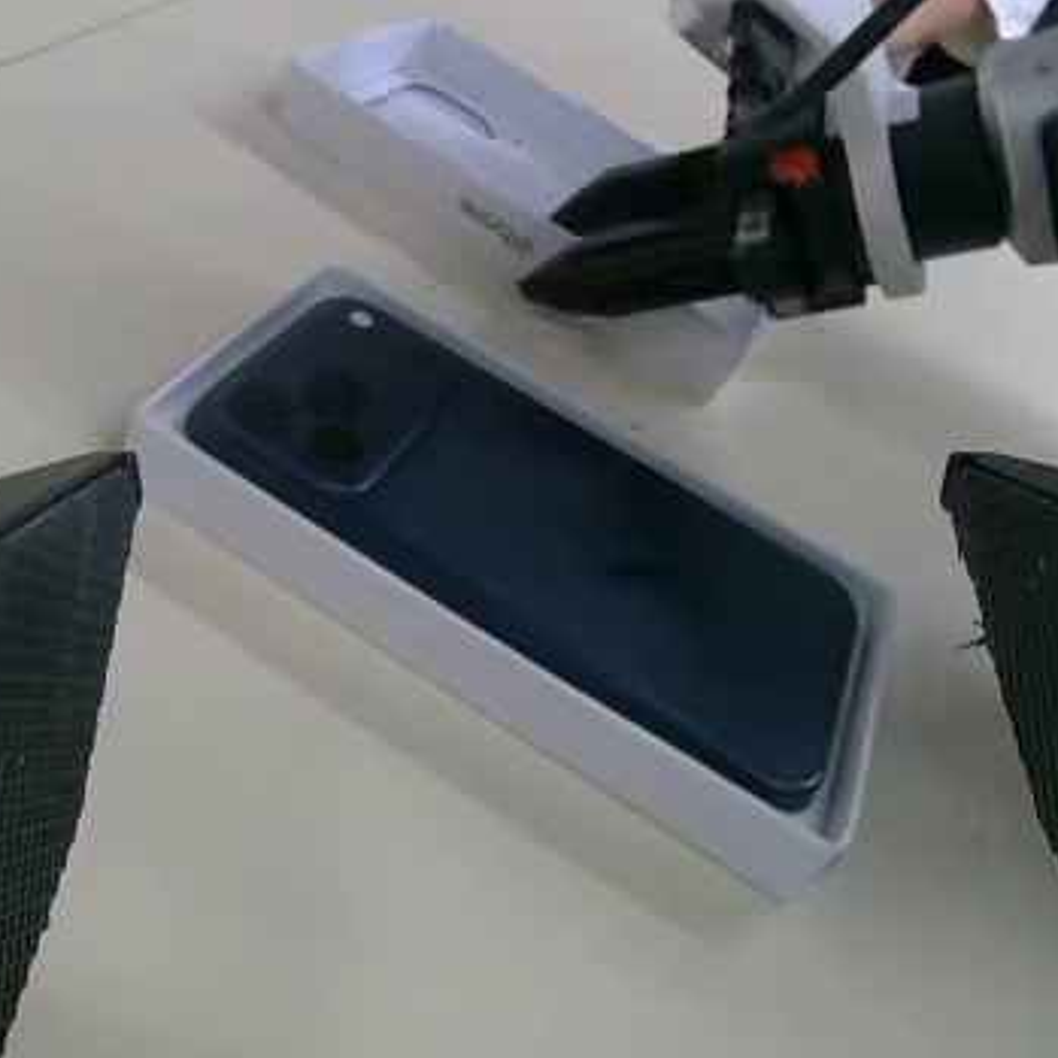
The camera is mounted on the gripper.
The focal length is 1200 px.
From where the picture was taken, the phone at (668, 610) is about 25.7cm away.
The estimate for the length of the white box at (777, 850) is 16.7cm.
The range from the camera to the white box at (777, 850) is 22.8cm.
